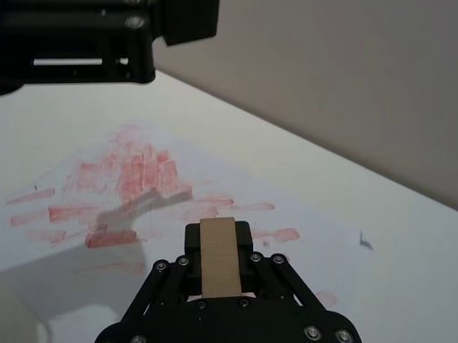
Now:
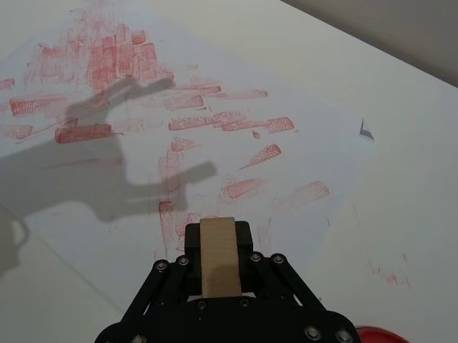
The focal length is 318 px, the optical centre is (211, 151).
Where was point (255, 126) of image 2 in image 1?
[264, 236]
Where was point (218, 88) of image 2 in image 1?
[231, 201]
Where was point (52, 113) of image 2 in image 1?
[85, 220]
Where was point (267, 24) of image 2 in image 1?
[271, 147]
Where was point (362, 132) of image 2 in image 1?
[361, 243]
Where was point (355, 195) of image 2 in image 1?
[362, 303]
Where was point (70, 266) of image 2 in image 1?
out of view
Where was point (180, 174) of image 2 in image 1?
hidden
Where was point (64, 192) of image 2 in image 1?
[90, 295]
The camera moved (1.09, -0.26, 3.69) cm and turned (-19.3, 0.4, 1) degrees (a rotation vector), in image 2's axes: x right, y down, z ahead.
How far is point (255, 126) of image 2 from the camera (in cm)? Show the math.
In image 1: (264, 236)
Lens distortion: small
Corrected for the turn = (264, 236) rotated by (19.3, -0.4, -1) degrees = (261, 126)
Disparity in x = 261 - 255 = 6 px, too small to triangulate
Depth by eye ≈ 24.6 cm
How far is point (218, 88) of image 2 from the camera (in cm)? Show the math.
In image 1: (231, 201)
Lens distortion: small
Corrected for the turn = (231, 201) rotated by (19.3, -0.4, -1) degrees = (229, 93)
Disparity in x = 229 - 218 = 11 px
Pixels from centre = 229 - 211 = 18 px
Depth = (focal length × move right - pixels from centre × move ahead) / disparity = (318 × 1.09 - 18 × 3.69) / 11 = (346.62 - 66.42) / 11 = 280.2 / 11 = 25.5 cm
